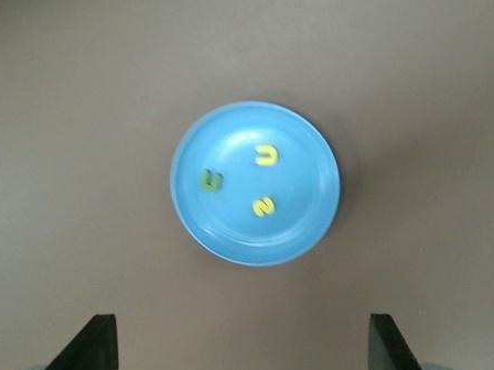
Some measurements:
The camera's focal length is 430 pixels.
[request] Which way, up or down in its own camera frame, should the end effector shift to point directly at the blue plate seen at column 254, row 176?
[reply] up
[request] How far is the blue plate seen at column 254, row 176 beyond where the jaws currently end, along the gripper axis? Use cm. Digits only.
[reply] 35
